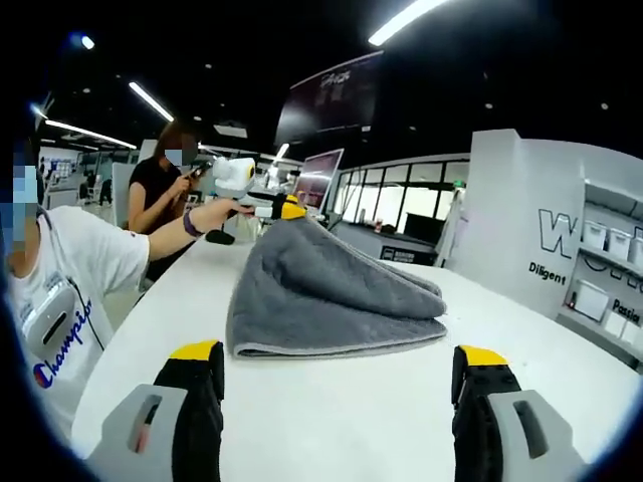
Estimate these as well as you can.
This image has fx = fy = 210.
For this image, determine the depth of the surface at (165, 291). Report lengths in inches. 10.3 in
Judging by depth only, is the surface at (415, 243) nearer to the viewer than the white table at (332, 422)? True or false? False
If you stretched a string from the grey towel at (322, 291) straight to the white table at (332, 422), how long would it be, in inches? 8.4 in
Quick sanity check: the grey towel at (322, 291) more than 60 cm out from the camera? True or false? False
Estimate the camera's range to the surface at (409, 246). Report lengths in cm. 253.0 cm
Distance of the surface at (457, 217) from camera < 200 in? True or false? True
